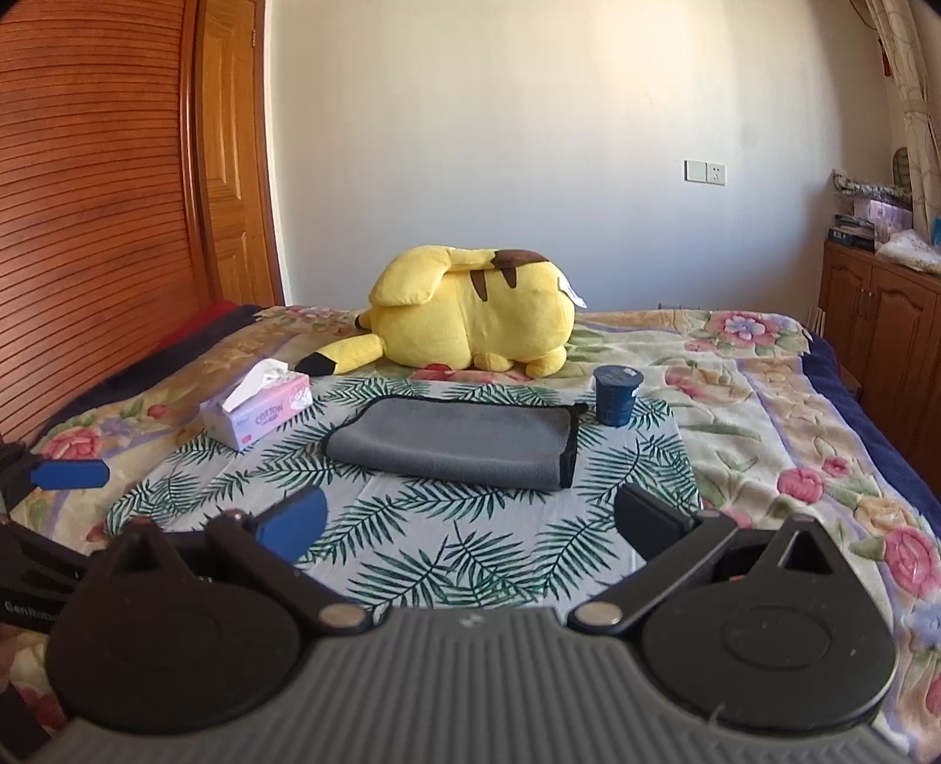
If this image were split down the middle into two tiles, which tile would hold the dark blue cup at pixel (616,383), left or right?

Right

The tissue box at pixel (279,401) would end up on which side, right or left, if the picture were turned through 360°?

Left

